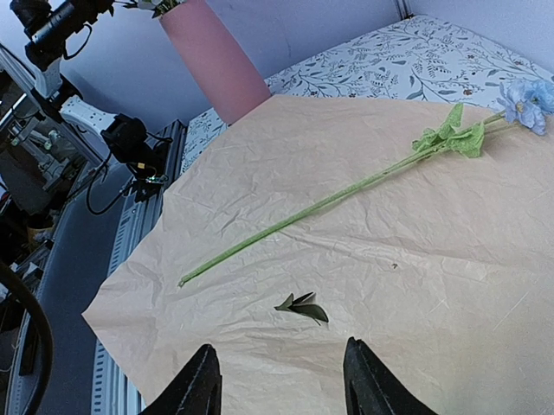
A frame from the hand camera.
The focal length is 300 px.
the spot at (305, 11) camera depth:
648 mm
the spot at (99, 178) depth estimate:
849 mm
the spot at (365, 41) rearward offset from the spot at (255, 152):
162 mm
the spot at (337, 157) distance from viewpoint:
398 mm
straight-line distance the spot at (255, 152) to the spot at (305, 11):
473 mm
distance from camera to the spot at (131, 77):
684 mm
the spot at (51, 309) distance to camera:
512 mm
